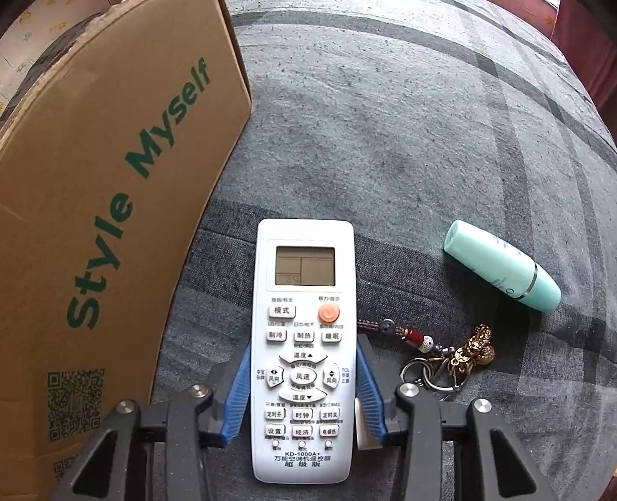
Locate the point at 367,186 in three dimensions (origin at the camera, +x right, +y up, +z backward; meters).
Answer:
(0.033, 0.037, -0.141)

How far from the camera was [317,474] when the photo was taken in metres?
0.085

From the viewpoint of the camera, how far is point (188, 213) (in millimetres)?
123

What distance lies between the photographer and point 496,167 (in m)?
0.143

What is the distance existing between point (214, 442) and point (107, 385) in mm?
60

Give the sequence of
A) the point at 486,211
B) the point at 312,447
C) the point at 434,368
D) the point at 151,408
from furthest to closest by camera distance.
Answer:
the point at 486,211 → the point at 434,368 → the point at 312,447 → the point at 151,408

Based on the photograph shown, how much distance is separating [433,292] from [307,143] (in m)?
0.113

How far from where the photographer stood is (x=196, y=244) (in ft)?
0.441

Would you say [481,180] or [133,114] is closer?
[133,114]

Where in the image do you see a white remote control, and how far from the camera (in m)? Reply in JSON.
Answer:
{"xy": [304, 345], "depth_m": 0.105}

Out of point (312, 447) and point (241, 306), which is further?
point (241, 306)

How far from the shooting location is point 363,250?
130 millimetres

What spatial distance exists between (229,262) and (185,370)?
2.50 inches

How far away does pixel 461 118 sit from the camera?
0.157 metres

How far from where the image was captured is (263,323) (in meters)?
0.108

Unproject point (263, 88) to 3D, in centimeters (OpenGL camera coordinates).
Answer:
(-3.4, 12.7, -16.9)

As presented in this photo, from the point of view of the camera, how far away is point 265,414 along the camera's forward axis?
9.4 cm

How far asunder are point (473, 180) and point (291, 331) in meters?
0.146
